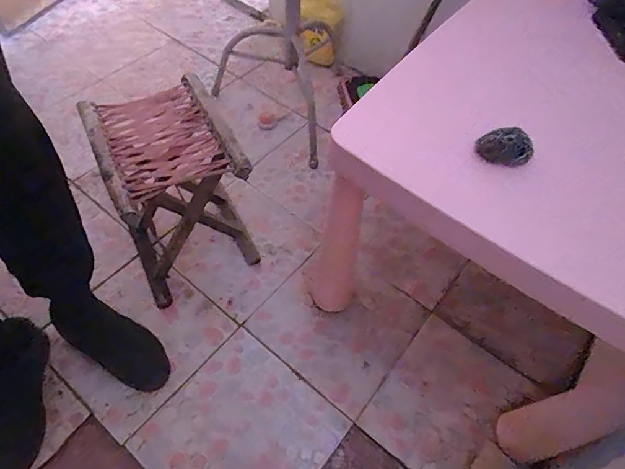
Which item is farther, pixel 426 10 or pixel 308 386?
pixel 426 10

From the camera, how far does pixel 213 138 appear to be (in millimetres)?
755

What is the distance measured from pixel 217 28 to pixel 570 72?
1.248 m

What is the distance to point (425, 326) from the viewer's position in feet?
3.067

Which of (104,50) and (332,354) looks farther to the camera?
(104,50)

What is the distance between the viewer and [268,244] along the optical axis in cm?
99.8

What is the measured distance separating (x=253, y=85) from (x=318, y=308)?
838mm

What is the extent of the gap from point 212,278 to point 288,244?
0.639ft

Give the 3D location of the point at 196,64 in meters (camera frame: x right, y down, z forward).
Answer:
(-0.393, -0.574, 1.420)

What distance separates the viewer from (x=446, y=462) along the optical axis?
76.7 centimetres

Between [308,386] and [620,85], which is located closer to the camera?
[620,85]

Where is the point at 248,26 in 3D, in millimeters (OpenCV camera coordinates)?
(-234, -751, 1527)

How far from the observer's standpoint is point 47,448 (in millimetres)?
739

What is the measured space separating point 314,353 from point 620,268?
545mm

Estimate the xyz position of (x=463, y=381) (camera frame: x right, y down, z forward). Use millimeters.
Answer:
(310, 302, 863)

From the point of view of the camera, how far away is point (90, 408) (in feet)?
2.562

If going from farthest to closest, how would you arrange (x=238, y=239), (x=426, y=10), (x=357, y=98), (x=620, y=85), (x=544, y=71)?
(x=357, y=98) → (x=426, y=10) → (x=238, y=239) → (x=544, y=71) → (x=620, y=85)

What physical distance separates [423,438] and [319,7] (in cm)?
130.2

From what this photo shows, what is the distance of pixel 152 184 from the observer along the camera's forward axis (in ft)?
2.287

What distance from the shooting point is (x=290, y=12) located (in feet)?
3.533

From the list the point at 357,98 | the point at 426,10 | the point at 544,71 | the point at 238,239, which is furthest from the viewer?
the point at 357,98

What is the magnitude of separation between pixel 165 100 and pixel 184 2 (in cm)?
107.4

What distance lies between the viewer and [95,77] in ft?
4.383
